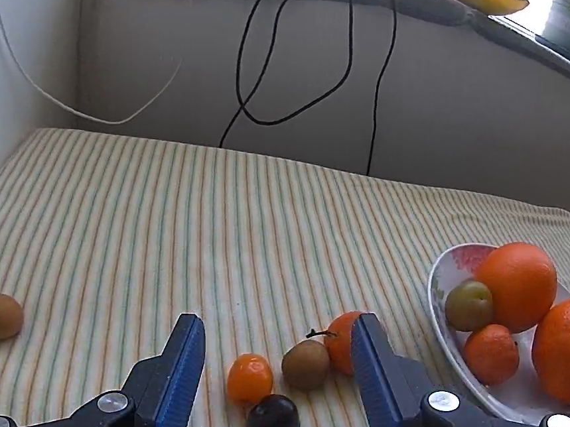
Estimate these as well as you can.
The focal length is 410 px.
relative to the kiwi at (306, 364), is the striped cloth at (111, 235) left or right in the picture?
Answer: left
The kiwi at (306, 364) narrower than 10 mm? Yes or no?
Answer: no
